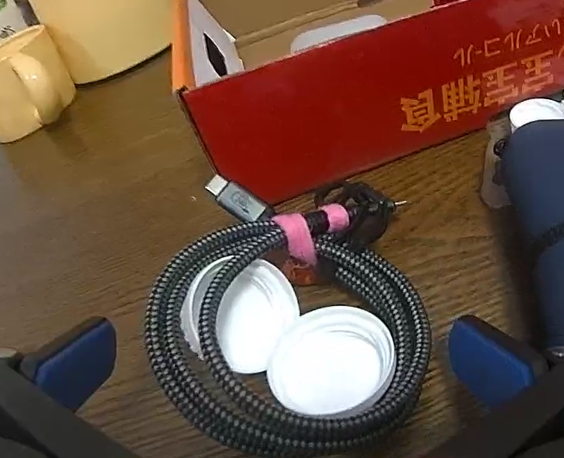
> Depth-wise, point column 379, row 203 or point column 226, row 369: which comes first?
point column 226, row 369
> distance camera point column 474, row 328
~126 millimeters
> How far back from the lens is point column 77, row 238?
~289 millimeters
> Need depth of point column 130, row 230 from the camera.
~277 millimeters
> How far does point column 129, row 383 lie from the point of view of this shot?
~201 millimeters
> What's the camera depth reading for point column 427, row 78?
~219 millimeters
